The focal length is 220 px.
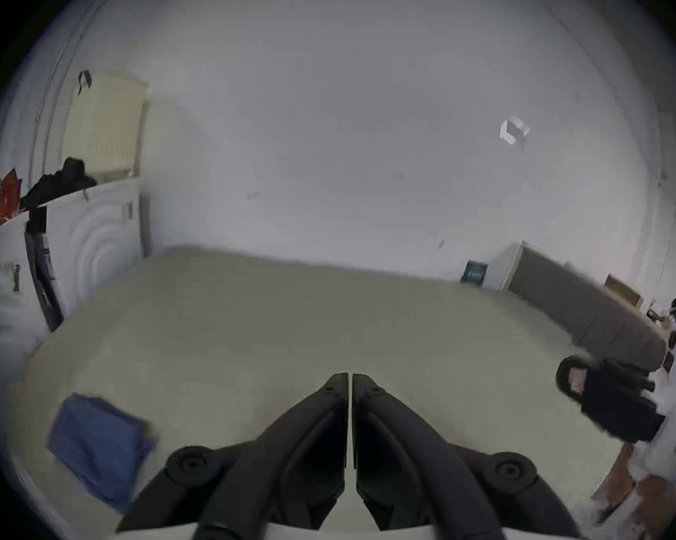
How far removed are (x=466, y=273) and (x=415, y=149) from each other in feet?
2.33

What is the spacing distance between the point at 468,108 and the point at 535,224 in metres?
0.79

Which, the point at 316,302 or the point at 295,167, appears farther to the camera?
the point at 295,167

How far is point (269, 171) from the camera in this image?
3.123 feet

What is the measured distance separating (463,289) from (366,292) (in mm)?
613

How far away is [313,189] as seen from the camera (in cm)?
98.1

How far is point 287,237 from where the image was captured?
41.47 inches

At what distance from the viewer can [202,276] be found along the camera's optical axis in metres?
0.81

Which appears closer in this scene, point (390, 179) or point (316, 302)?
point (316, 302)

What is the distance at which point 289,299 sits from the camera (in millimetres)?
762

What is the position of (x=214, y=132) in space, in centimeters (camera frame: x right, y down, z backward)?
(-62.0, -68.8, -87.6)

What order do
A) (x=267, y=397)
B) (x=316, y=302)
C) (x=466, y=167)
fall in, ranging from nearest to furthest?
(x=267, y=397)
(x=316, y=302)
(x=466, y=167)

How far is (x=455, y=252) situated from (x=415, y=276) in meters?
0.26

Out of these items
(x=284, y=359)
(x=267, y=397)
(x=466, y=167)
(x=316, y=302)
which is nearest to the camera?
(x=267, y=397)

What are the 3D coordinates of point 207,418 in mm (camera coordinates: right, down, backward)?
(-236, 256, -293)

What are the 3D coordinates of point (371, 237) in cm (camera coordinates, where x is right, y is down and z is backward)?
(15.6, -15.4, -105.2)

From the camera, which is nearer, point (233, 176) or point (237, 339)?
point (237, 339)

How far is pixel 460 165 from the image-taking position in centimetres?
92.0

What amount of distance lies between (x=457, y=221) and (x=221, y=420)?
3.936 ft

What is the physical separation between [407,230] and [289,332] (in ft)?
2.45

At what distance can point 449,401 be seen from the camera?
398 millimetres

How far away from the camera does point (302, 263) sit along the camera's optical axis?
3.592 ft

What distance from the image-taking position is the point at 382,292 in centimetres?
93.1
